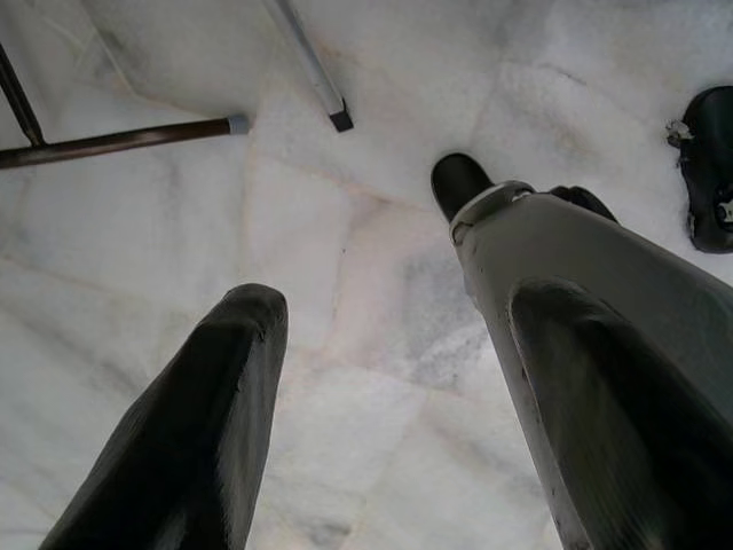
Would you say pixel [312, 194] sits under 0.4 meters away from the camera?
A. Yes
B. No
B.
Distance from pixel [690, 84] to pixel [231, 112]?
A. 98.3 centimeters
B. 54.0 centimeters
B.
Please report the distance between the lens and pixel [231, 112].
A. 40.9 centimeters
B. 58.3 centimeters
B.
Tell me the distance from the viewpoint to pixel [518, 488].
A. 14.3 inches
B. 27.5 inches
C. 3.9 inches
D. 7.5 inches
B.
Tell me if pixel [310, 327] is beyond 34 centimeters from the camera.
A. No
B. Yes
B.
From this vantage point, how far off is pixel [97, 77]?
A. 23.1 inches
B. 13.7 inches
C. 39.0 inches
A.
